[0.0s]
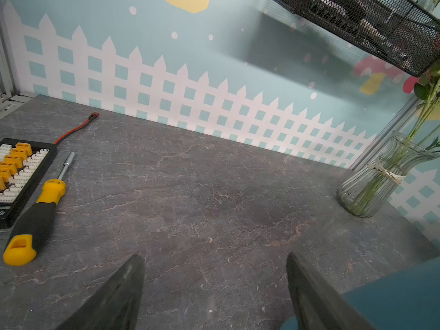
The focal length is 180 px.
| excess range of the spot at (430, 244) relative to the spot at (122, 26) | 16.2 cm |
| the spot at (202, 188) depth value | 39.0 cm |
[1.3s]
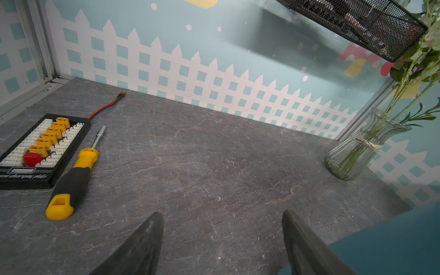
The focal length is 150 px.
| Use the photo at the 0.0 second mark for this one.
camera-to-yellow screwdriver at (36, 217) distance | 21.0 cm |
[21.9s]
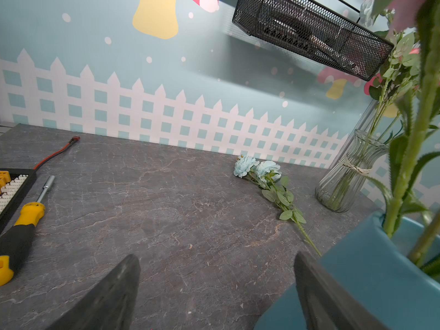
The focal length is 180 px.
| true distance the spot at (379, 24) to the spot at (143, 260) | 78.4 cm |
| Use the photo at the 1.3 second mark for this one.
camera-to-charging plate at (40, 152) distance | 23.1 cm |
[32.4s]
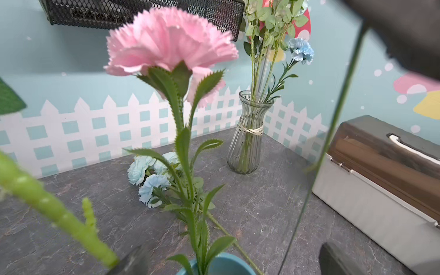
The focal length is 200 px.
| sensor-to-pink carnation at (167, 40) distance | 9.7 cm |
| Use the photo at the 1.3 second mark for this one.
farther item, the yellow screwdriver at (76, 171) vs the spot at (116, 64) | The spot at (116, 64) |
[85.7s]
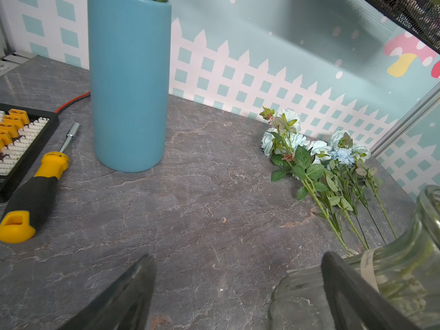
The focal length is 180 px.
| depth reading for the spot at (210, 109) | 51.8 cm |
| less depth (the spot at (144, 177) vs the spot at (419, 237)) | The spot at (419, 237) |
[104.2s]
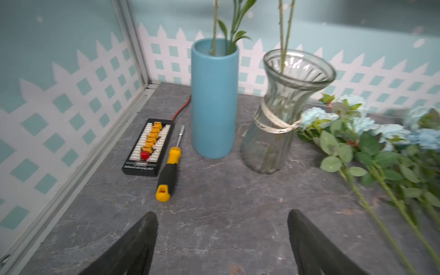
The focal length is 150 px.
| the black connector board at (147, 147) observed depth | 33.2 cm |
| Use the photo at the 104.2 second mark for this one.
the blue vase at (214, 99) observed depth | 24.3 cm |
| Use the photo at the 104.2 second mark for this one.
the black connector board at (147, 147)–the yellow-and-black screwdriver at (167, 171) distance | 7.9 cm |
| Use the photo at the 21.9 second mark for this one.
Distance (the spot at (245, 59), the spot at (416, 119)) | 52.2 cm |
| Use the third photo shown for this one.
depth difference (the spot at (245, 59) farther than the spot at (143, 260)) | 26.9 cm |
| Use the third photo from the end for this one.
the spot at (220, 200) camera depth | 49.7 cm |
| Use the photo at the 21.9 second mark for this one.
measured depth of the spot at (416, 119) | 10.0 cm |
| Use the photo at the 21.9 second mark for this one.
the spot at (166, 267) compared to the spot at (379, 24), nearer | The spot at (166, 267) |
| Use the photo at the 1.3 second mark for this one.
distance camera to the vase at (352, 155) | 48.6 cm |
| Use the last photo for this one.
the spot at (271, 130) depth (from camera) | 25.8 cm |
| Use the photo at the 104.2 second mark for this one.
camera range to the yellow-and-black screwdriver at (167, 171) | 29.6 cm |
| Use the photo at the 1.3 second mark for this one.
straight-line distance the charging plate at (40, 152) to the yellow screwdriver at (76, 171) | 6.5 cm |
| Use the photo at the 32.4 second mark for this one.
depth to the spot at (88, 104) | 52.4 cm |
